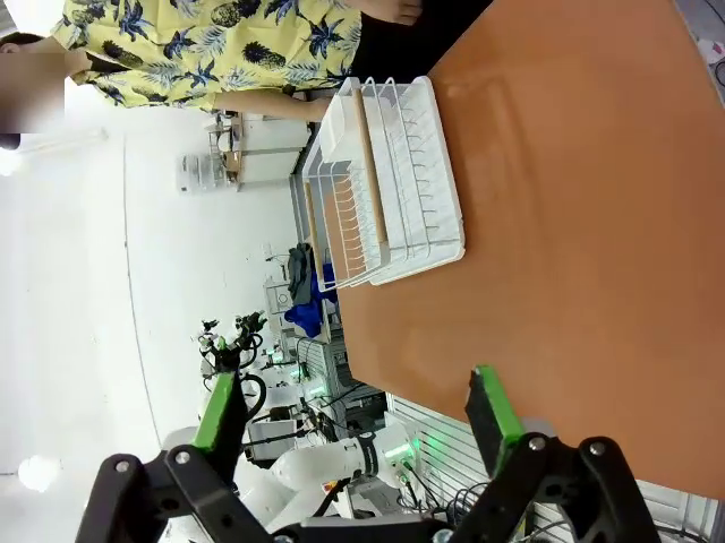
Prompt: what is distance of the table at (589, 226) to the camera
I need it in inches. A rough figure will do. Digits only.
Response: 15

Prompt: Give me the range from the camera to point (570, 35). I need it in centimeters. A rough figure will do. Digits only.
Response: 35

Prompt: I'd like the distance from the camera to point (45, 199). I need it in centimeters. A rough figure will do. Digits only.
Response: 416

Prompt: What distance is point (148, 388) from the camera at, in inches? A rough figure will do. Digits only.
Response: 181

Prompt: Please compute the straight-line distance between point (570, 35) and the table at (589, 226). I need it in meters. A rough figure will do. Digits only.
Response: 0.21

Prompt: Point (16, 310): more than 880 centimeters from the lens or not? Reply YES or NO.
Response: NO

